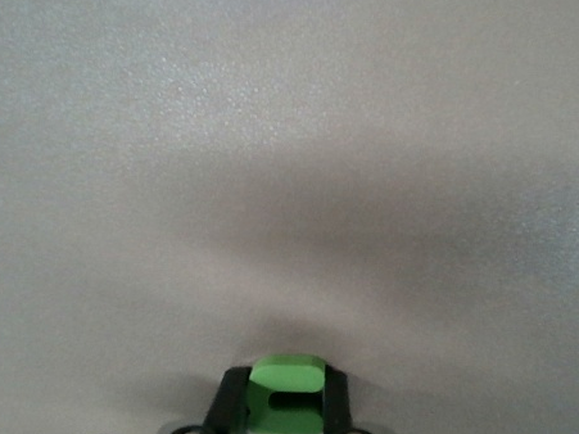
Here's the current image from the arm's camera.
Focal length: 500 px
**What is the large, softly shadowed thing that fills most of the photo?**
It is a plain greyish-beige surface with a slight sheen.

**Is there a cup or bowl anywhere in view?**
No, there is no cup or bowl in view.

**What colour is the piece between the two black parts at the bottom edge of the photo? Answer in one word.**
Green

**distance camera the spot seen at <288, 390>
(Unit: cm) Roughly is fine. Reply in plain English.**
Along the camera's viewing axis, the spot seen at <288, 390> is 15 centimetres out.

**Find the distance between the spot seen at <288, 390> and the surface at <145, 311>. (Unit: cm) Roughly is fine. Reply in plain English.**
A straight line from the spot seen at <288, 390> to the surface at <145, 311> would be 5 centimetres long.

